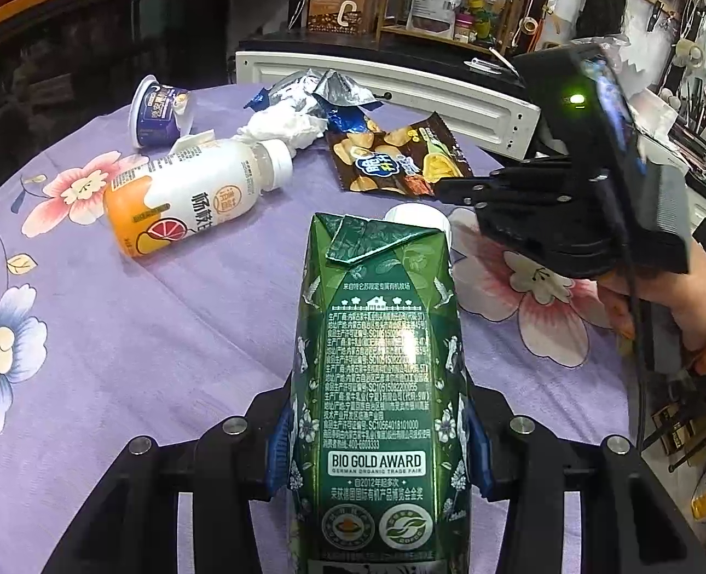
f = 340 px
[INFO] depth gap the surface at [485, 267] vs the surface at [360, 437]: 0.158m
[INFO] depth at the surface at [327, 40]: 0.687m
[INFO] the surface at [590, 167] rearward offset from the surface at [348, 517]: 0.042m
[INFO] depth of the surface at [242, 13]: 0.959m
[INFO] the surface at [567, 198] distance from lens: 0.142m
